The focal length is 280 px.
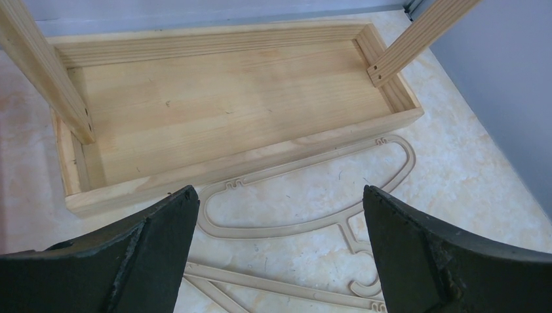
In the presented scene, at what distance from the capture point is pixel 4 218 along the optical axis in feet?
1.059

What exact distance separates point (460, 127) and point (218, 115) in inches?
20.81

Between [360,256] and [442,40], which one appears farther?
[442,40]

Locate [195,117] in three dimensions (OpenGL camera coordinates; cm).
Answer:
(-12.4, 6.0, -43.6)

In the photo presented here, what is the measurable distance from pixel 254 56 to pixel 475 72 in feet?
1.872

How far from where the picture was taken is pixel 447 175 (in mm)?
550

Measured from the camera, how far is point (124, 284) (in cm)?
8.1

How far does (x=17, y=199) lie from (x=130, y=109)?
0.552ft

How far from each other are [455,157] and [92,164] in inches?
25.41

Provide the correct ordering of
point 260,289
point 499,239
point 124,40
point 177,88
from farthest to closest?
point 499,239, point 177,88, point 124,40, point 260,289

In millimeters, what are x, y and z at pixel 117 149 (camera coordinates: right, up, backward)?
(-214, 9, -384)

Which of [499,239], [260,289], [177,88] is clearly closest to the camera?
[260,289]

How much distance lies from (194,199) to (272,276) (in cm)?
28.0

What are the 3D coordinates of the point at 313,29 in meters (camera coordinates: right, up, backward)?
(0.070, 0.241, -0.533)

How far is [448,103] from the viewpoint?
25.15 inches

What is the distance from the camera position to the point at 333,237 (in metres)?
0.431

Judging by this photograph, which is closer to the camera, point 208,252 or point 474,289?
point 474,289

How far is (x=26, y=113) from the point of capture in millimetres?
374

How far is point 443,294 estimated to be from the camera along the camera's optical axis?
0.244 ft

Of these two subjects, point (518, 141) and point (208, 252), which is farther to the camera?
point (518, 141)

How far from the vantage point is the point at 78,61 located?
39.8 cm

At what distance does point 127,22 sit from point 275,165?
0.351 m

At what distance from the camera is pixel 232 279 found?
1.204 ft
